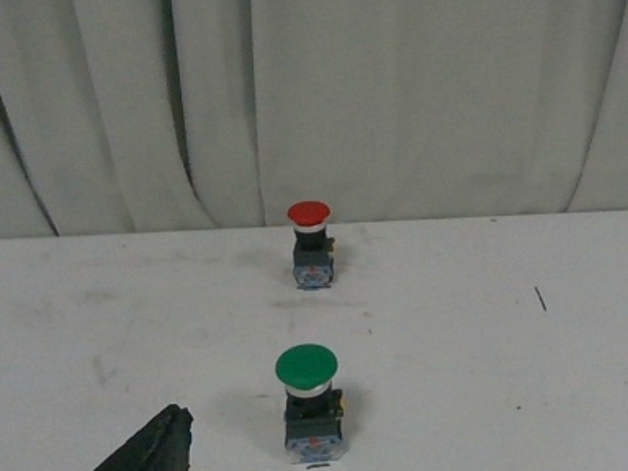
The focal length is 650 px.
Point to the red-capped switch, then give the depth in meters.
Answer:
[308,241], 0.590 meters

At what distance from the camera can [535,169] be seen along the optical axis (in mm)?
674

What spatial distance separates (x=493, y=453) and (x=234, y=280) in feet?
1.019

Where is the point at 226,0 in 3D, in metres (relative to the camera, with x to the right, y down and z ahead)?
(-0.075, -0.203, 0.581)

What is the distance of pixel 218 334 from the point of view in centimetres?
56.4

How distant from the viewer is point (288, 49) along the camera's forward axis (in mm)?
599

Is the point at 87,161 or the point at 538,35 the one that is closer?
the point at 538,35

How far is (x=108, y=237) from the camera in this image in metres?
0.735

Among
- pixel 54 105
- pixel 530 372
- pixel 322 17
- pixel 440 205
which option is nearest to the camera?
pixel 530 372

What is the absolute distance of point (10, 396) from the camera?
51.6cm

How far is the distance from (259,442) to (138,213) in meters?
0.351

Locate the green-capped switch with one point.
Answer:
(308,406)

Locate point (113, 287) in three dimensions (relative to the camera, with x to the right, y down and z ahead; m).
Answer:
(-0.191, 0.050, 0.645)

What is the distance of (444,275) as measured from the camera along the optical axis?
2.024 feet

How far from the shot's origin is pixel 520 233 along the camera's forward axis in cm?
68.0

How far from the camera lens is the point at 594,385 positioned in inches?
18.45

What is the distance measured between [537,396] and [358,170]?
30.7 centimetres

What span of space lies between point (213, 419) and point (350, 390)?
4.04 inches

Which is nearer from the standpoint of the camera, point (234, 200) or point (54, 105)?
point (54, 105)
